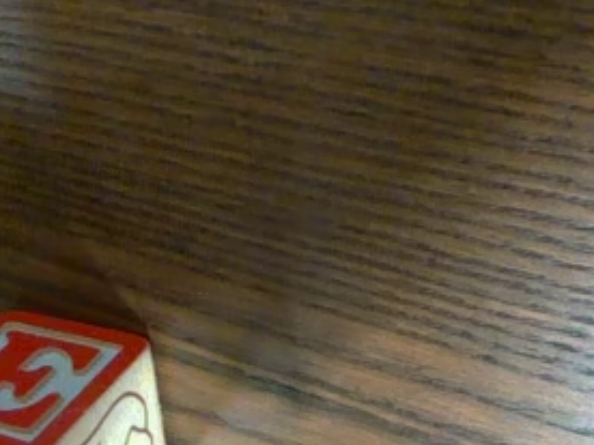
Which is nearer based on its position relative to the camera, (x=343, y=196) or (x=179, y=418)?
(x=343, y=196)

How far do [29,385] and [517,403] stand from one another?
6.9cm

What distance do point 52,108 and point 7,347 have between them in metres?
0.038

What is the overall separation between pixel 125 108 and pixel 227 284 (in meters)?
0.029

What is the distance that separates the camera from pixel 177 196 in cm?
9.9

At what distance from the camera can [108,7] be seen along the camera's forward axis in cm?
9.1

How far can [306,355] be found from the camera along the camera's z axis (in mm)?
103

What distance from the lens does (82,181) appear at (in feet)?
0.342

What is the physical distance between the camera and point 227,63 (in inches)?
3.48

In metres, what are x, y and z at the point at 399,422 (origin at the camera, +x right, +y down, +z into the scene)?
(0.015, 0.029, 0.102)

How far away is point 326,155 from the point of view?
0.089 metres

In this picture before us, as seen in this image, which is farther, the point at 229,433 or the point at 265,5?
the point at 229,433

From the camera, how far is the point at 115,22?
0.092m

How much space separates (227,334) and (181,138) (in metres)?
0.031

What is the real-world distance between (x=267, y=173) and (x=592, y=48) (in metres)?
0.042

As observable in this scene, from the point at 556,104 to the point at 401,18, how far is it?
0.020m

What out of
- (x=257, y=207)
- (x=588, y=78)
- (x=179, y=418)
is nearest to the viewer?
(x=588, y=78)

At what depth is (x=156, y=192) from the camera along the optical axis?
0.100 meters

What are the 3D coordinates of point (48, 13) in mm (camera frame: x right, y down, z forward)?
(-34, -28, 95)

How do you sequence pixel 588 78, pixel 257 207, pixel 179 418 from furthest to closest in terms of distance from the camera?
1. pixel 179 418
2. pixel 257 207
3. pixel 588 78

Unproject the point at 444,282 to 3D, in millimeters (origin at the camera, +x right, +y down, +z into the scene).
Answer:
(19, 8, 90)

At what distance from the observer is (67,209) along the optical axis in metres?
0.107

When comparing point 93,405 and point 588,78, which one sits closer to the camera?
point 588,78
